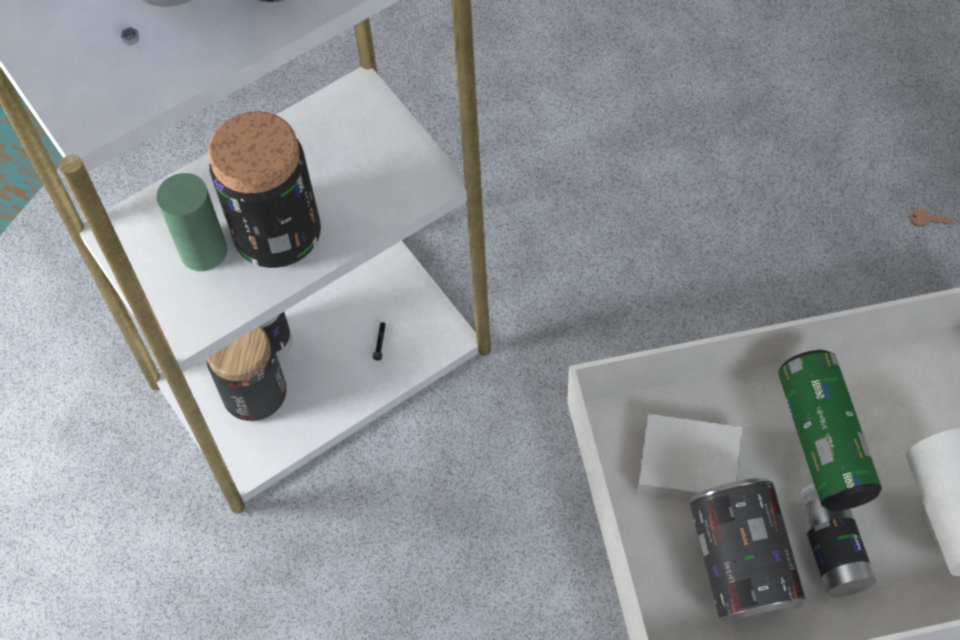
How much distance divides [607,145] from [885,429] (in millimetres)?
410

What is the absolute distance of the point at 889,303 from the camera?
132.1 centimetres

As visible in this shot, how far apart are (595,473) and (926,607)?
31.0 cm

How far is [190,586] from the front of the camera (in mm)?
1291

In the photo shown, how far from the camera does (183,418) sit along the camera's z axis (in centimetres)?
135.5

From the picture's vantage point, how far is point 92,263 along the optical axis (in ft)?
3.875

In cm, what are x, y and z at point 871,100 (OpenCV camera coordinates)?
(41.3, -23.1, 152.4)

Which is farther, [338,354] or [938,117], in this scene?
[938,117]

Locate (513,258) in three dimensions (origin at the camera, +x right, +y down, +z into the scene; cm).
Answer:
(3.3, -6.1, 144.5)

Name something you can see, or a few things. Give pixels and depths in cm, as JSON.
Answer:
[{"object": "nut", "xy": [130, 32], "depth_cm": 89.3}, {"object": "jar", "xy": [264, 189], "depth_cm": 102.7}]

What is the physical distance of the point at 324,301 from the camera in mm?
1411

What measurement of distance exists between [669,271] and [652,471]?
23.0 cm

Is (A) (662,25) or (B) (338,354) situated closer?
(B) (338,354)

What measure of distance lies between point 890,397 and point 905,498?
101mm

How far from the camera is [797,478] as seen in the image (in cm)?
131.8

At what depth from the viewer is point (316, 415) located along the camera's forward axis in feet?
4.436

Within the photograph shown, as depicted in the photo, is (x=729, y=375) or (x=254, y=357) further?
(x=729, y=375)

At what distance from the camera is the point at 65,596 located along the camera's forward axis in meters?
1.291
